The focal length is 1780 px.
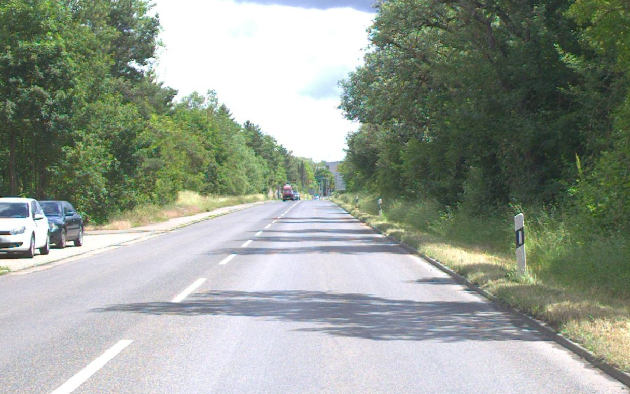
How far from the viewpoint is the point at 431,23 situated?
52808 mm

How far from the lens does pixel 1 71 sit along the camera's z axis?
3035 inches

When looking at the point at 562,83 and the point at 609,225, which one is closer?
the point at 609,225

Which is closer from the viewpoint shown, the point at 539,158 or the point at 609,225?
the point at 609,225

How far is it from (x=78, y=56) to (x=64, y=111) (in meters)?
2.44

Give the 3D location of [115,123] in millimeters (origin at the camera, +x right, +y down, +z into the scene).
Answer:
(-8856, -3261, 78997)

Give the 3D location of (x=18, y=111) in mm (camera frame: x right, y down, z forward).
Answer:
(-12270, -3533, 73773)

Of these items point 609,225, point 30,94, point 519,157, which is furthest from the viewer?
point 30,94

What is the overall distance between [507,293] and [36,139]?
186 ft

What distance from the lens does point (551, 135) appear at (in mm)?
42226

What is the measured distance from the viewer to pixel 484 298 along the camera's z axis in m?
24.7

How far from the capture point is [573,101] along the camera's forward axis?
1719 inches

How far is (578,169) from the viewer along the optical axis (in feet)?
137

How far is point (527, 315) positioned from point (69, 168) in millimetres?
55363

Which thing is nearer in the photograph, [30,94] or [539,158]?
[539,158]

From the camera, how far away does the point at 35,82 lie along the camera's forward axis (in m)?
74.4

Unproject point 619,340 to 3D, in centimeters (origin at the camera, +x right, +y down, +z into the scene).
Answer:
(272, 127, 1579)

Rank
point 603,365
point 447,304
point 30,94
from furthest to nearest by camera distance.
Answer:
1. point 30,94
2. point 447,304
3. point 603,365

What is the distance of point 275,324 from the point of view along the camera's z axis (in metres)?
19.6

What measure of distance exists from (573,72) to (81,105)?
36.9 metres

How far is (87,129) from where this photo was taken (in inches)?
2991

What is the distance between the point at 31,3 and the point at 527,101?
122 ft

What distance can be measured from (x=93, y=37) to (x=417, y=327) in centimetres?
5929
